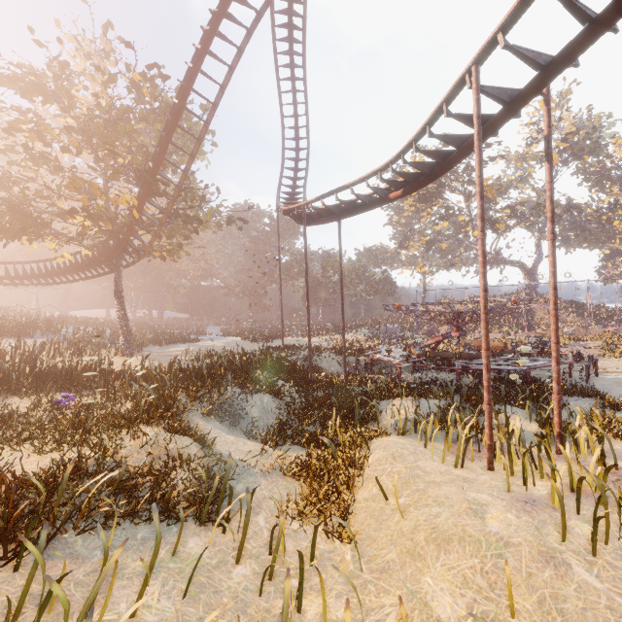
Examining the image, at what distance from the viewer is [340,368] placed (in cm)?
2122

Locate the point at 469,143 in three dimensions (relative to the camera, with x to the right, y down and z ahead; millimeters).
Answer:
(4511, -4759, 8828)

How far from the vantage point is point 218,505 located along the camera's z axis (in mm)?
5945

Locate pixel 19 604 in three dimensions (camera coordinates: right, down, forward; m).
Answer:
(-2.95, 2.98, 3.15)

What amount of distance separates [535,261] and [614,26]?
5163 cm

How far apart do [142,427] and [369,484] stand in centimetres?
580

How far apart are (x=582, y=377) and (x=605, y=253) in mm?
65683

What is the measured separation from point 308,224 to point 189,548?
16.2 metres

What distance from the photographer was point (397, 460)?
24.9 ft

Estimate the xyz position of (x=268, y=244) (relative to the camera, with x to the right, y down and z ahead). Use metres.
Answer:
(-10.14, -15.97, 74.62)

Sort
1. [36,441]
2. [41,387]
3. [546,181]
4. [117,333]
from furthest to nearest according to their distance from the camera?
[117,333] → [41,387] → [546,181] → [36,441]

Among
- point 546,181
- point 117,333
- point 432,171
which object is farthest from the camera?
point 117,333

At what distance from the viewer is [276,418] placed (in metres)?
11.5

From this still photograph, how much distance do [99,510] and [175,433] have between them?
2959mm

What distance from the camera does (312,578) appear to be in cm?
489

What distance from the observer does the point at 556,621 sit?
3.60 meters

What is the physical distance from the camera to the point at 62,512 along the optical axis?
479 centimetres

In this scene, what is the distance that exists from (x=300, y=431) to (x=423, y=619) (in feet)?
23.6

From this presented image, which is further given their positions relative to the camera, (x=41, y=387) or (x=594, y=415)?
(x=41, y=387)

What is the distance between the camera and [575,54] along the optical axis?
6141 millimetres

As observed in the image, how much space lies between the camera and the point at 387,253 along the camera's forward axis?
74188 mm

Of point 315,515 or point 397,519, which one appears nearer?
point 397,519

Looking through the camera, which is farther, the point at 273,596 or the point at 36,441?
the point at 36,441
